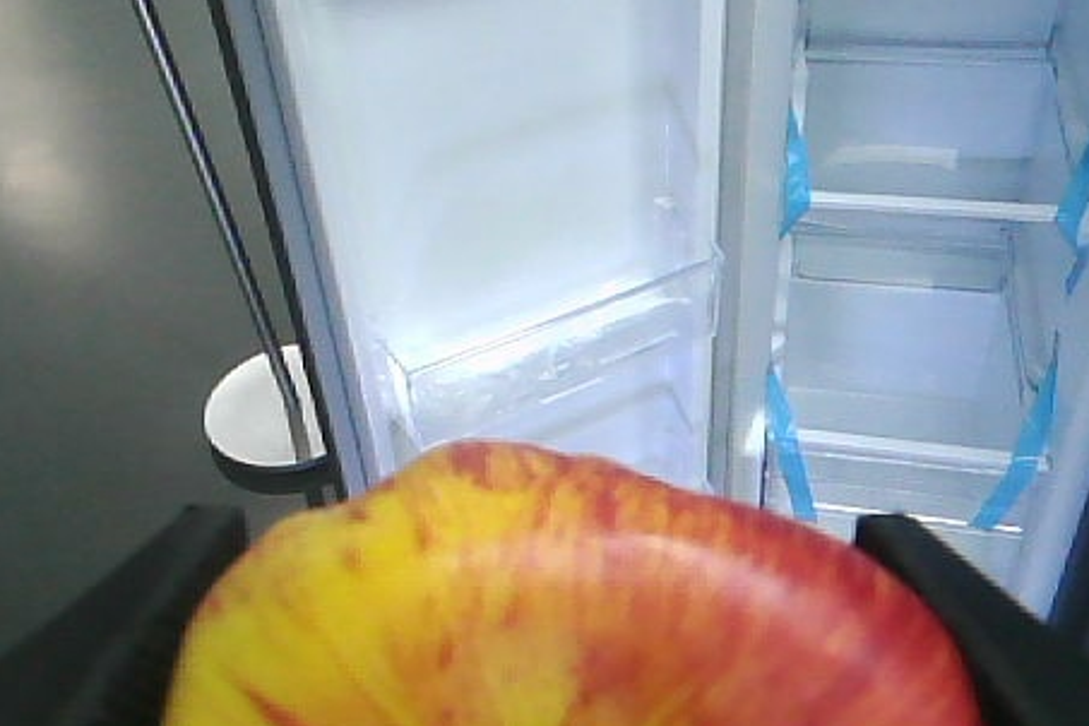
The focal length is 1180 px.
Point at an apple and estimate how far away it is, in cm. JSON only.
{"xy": [522, 679], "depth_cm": 8.2}
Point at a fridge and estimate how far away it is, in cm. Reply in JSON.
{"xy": [727, 121], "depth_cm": 92.5}
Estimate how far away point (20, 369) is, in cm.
207.3
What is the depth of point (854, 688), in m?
0.08
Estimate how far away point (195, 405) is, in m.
1.97
